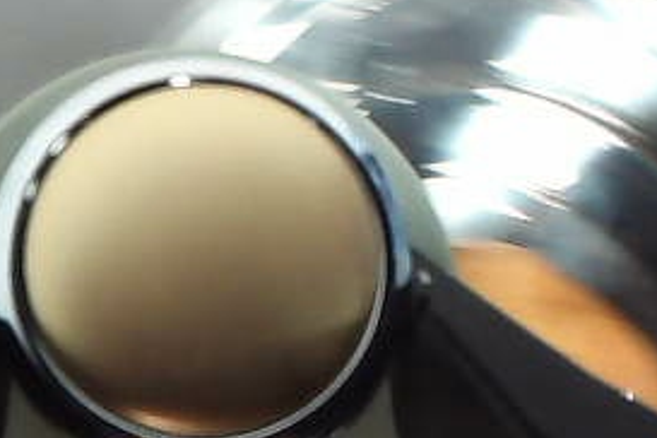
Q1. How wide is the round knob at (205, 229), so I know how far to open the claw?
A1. 4 cm

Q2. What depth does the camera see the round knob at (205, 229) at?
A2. 11 cm

